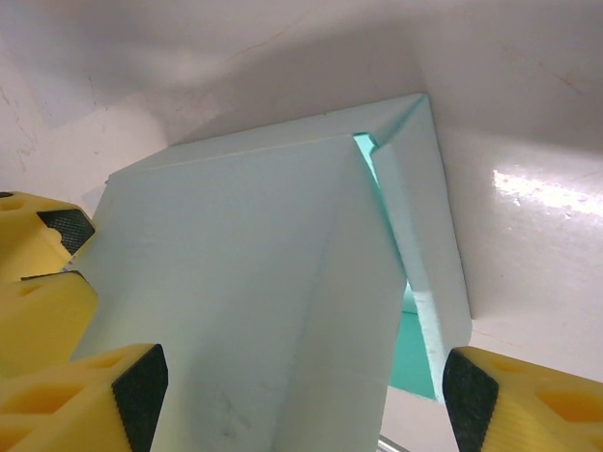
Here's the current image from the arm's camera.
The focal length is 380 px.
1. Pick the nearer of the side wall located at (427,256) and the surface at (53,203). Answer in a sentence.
Between the side wall located at (427,256) and the surface at (53,203), the one more in the foreground is the side wall located at (427,256).
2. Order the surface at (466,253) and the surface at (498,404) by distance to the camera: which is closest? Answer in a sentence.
Between the surface at (498,404) and the surface at (466,253), the nearer to the camera turns out to be the surface at (498,404).
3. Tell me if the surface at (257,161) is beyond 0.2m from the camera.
no
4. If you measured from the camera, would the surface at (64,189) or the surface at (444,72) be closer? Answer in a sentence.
Of the surface at (64,189) and the surface at (444,72), nearest the camera position is the surface at (444,72).
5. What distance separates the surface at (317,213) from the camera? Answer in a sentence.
Along the camera's viewing axis, the surface at (317,213) is 0.096m out.
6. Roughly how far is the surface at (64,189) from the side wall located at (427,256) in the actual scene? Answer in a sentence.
From the surface at (64,189) to the side wall located at (427,256) it is 0.346m.
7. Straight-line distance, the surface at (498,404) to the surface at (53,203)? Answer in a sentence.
The distance from the surface at (498,404) to the surface at (53,203) is 0.175m.
